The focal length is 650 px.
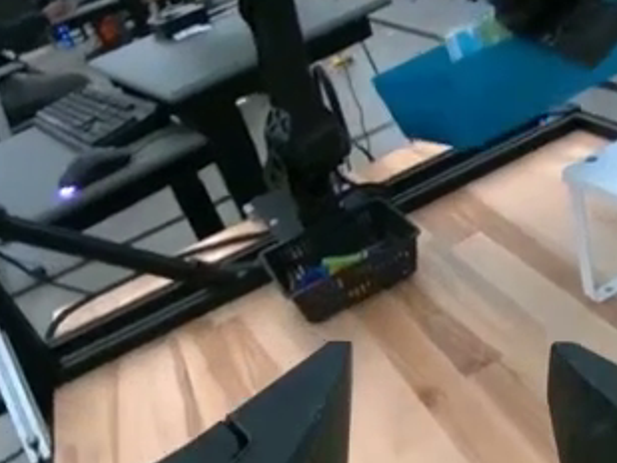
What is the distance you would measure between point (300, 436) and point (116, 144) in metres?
1.199

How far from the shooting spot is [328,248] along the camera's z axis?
2.462 feet

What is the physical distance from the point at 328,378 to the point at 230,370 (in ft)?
1.978

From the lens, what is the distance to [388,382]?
0.578m

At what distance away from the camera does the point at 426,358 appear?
586 mm

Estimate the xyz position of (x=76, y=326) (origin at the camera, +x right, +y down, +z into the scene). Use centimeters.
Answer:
(-27.8, 11.6, 82.8)

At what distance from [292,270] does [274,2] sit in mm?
284

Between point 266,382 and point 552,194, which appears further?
point 552,194

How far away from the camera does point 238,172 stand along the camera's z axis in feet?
3.960

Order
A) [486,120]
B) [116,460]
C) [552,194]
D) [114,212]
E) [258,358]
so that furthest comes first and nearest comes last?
[114,212] → [552,194] → [258,358] → [116,460] → [486,120]

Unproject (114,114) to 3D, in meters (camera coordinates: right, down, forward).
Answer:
(-0.361, -0.220, 1.295)

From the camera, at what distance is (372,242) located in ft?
2.525

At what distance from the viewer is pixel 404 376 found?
57.8cm

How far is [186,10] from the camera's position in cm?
156.0

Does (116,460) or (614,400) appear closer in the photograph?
(614,400)

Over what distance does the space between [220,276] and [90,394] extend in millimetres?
187

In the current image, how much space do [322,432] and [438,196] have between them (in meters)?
0.769

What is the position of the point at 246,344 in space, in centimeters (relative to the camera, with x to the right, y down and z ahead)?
(-6.3, 12.0, 70.0)

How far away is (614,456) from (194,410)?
1.975ft

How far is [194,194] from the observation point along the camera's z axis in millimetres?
1758

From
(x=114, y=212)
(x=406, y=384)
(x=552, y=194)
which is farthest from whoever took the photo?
(x=114, y=212)

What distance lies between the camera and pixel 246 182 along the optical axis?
1.220 m

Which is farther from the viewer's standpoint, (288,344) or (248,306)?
(248,306)
